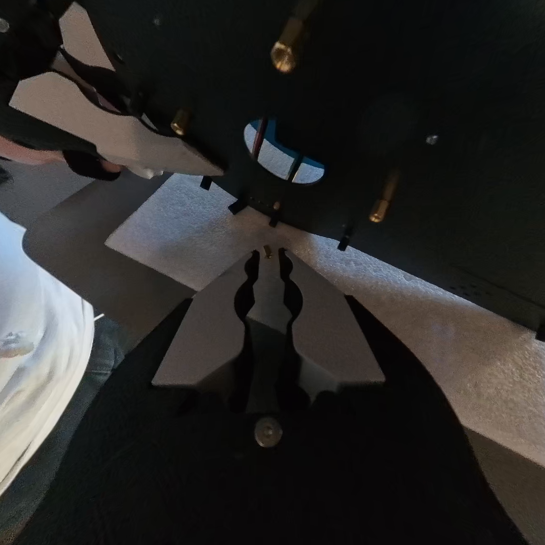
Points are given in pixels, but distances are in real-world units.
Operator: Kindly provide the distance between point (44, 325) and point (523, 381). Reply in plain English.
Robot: Approximately 0.413 m.
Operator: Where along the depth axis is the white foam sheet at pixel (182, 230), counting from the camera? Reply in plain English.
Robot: 0.169 m, roughly.
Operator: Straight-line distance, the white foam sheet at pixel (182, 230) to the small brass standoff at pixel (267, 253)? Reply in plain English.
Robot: Close to 0.066 m.
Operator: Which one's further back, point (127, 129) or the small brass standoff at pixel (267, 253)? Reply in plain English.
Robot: The small brass standoff at pixel (267, 253), it's more distant.
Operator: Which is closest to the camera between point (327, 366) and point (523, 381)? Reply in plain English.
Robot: The closer one is point (327, 366).
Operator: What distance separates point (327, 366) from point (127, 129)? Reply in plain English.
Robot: Just about 0.145 m.
